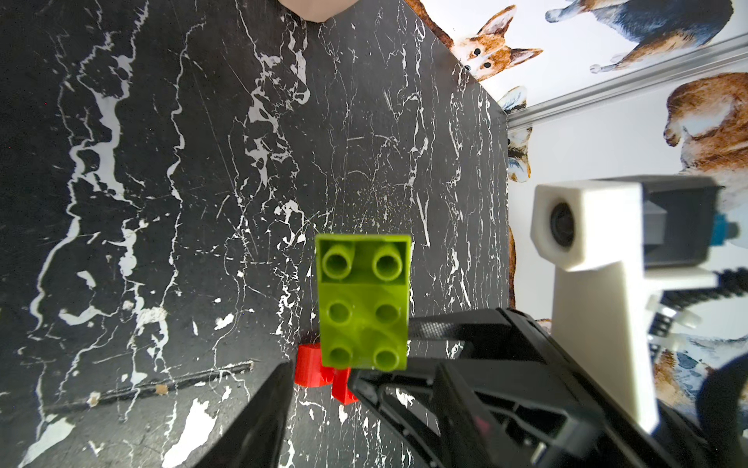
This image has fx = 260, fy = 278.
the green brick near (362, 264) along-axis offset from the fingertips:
11 mm
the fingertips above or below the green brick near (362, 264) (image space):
below
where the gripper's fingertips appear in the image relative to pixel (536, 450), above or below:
above
